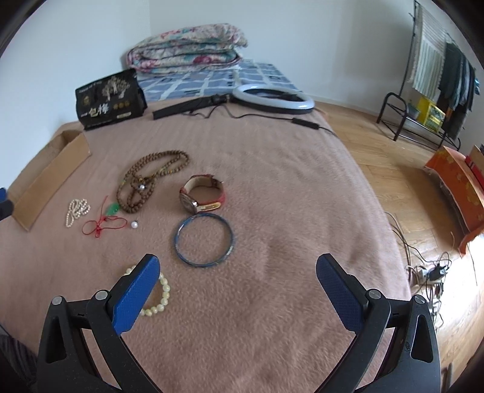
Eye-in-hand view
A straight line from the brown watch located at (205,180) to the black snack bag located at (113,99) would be 43 centimeters long.
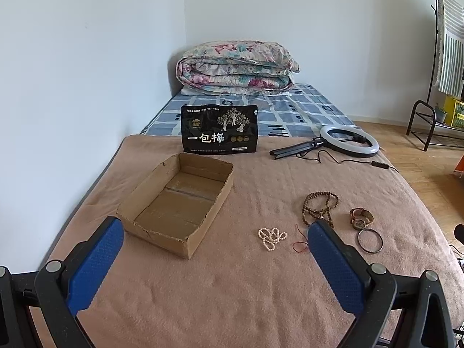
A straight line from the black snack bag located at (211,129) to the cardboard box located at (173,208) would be 28 centimeters long.
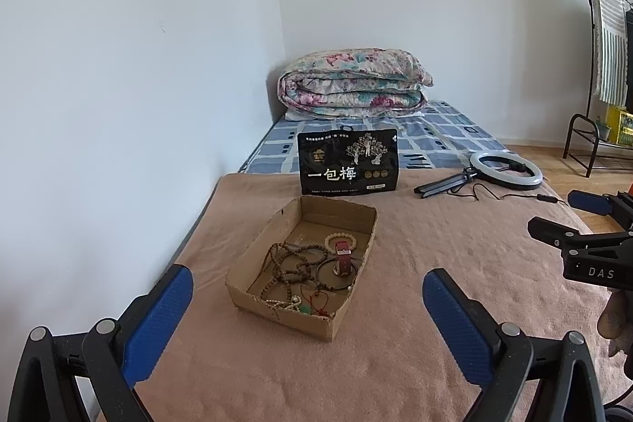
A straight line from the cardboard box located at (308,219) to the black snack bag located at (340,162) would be 16 centimeters long.
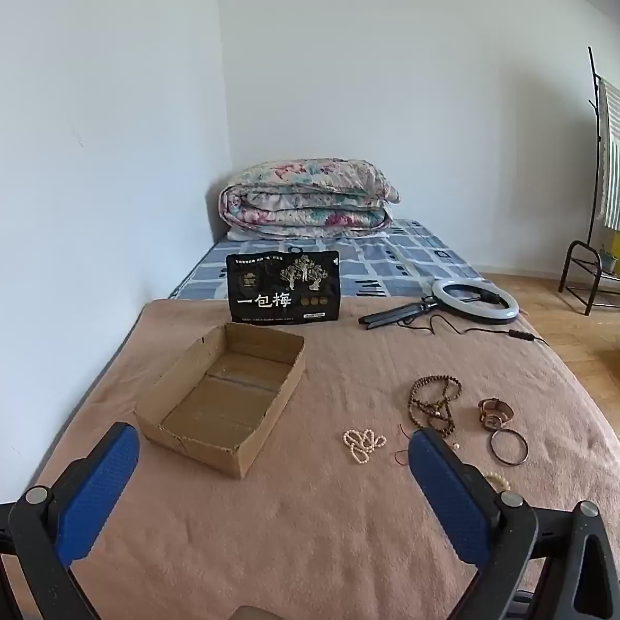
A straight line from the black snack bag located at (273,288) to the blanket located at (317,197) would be 75 centimeters long.
